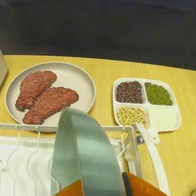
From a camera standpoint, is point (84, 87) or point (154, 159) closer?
point (154, 159)

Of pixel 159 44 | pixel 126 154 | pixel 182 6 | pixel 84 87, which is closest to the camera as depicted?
pixel 126 154

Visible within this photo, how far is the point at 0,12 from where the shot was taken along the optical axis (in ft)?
1.461

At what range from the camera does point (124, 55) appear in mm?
626

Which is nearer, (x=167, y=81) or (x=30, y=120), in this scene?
(x=30, y=120)

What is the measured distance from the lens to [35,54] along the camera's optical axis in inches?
23.64

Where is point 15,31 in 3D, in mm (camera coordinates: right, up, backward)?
(-276, 254, -511)

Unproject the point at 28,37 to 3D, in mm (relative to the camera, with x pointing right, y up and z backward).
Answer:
(-237, 234, -539)

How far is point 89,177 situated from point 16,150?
0.852ft

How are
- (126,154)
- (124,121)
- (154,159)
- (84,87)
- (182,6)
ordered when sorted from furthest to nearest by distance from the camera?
(182,6) → (84,87) → (124,121) → (126,154) → (154,159)

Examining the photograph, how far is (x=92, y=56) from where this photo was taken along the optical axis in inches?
24.63

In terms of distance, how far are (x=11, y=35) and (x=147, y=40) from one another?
462 millimetres

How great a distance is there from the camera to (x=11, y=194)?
23.8 cm

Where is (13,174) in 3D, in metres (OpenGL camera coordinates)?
(-0.151, -0.151, -0.263)

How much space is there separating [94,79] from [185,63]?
0.422 metres

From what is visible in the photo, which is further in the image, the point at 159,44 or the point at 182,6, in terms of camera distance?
the point at 159,44

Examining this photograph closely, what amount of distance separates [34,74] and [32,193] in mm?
306

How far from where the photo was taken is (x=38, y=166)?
0.920ft

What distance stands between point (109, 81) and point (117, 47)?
0.707 ft

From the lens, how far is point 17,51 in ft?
1.903

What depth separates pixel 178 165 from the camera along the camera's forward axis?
308 millimetres

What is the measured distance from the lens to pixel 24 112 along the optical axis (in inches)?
13.99

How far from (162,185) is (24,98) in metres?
0.326
